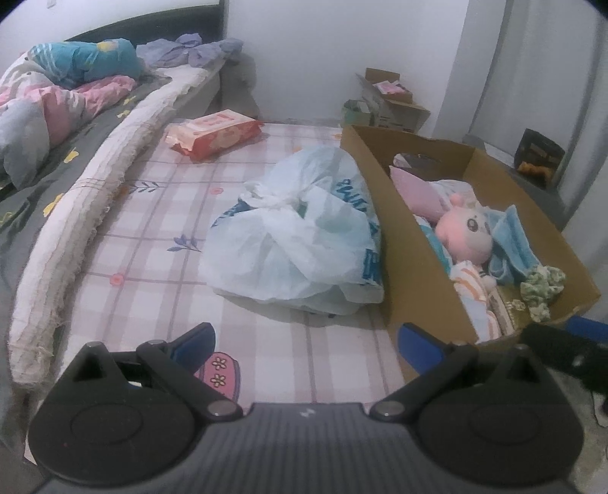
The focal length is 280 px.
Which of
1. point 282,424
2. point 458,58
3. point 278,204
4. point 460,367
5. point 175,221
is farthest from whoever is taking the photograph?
point 458,58

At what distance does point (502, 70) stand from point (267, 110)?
1.652 metres

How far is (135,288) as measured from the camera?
30.1 cm

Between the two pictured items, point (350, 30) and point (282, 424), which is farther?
point (350, 30)

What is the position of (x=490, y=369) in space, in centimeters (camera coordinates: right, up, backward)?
(6.2, -3.7, -7.6)

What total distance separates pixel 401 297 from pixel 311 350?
10.7cm

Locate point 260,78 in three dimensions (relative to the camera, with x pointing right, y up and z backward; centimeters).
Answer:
(-33.5, 127.8, -167.0)

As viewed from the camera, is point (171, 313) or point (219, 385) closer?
point (219, 385)

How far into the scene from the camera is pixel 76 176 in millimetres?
360

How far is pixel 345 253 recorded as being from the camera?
0.252m

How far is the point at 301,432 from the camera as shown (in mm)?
53

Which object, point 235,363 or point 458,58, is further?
point 458,58

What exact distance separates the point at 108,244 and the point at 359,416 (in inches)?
16.09

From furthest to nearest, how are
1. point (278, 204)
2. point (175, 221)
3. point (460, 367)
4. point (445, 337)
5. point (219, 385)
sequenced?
point (175, 221) → point (278, 204) → point (219, 385) → point (445, 337) → point (460, 367)

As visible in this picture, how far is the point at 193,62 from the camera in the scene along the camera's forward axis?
111.3cm

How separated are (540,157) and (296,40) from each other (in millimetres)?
1628

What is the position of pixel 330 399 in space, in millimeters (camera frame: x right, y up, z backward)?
(22, -135, -251)

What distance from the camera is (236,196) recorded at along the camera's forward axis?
44.5 cm

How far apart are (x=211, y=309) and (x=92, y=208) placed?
0.816 feet

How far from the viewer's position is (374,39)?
1.499 m

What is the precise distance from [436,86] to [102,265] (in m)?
1.844

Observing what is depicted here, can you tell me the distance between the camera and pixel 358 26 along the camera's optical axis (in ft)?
4.654

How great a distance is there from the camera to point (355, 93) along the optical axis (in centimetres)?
181.8
